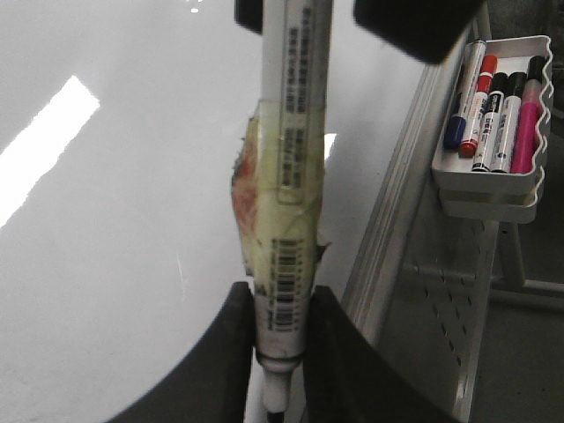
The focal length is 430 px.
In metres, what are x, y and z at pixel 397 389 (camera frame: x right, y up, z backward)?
(0.019, -0.032, -0.071)

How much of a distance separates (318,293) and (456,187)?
357mm

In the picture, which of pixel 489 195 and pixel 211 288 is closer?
pixel 211 288

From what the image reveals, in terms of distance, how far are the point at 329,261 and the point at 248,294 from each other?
0.092 meters

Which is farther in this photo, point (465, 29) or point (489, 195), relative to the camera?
point (489, 195)

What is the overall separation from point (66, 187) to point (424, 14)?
152 millimetres

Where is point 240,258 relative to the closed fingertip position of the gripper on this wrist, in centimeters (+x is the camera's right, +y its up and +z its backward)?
(-1.8, 0.5, -7.2)

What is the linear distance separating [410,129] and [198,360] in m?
0.195

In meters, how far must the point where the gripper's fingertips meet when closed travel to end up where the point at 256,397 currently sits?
0.039

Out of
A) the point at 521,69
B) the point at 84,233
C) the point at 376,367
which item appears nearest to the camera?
the point at 376,367

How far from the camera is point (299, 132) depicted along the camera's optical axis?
0.077m

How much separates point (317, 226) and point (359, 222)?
0.121 meters

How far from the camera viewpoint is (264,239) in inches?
3.26

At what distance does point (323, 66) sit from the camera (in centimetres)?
7.4

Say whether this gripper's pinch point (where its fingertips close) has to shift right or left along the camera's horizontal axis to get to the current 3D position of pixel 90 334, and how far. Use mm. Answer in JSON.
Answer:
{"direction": "left", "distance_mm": 69}

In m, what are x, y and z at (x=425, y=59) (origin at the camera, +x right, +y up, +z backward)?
(0.033, 0.031, -0.102)

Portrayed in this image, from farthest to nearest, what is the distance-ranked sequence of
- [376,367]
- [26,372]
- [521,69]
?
1. [521,69]
2. [26,372]
3. [376,367]

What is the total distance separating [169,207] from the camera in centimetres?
19.0

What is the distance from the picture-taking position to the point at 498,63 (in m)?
0.511

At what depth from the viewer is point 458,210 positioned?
17.69 inches

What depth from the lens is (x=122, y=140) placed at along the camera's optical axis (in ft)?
0.649

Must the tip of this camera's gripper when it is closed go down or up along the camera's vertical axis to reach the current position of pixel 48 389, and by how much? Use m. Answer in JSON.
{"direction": "down", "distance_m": 0.033}

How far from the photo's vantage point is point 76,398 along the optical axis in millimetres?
148

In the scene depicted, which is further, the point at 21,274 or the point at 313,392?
the point at 21,274

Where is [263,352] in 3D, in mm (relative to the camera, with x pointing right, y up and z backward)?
(-4, -35, -97)

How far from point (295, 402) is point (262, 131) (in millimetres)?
118

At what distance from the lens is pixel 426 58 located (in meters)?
0.102
